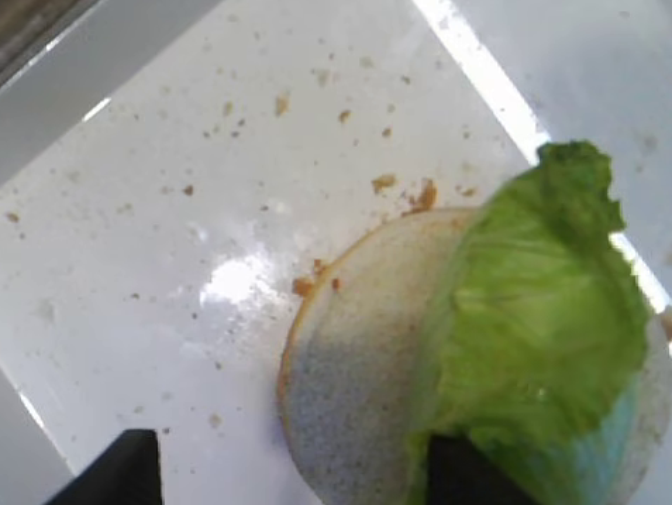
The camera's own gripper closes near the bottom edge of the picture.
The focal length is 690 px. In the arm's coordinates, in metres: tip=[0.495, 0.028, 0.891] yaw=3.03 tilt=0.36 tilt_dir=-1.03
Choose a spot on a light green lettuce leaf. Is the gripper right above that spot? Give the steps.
Light green lettuce leaf: pixel (537, 316)
Going straight down, the gripper lands at: (340, 404)
Offset right in the image ≈ 0.041 m
Offset up in the image ≈ 0.030 m
Image right, in the arm's axes = (cos(yaw), sin(yaw)) = (cos(3.03), sin(3.03)) = (-0.994, 0.111)
Image up, in the arm's axes = (-sin(yaw), cos(yaw)) = (-0.111, -0.994)
Move = offset right × image right + offset up × image up = 0.041 × (-0.994, 0.111) + 0.030 × (-0.111, -0.994) = (-0.044, -0.025) m
Target = tip + move = (0.495, 0.028) + (-0.044, -0.025) = (0.451, 0.003) m
Length of the move = √((-0.044)² + (-0.025)²) = 0.051 m
Lined up (within 0.02 m)? 0.051 ≥ 0.02, so no
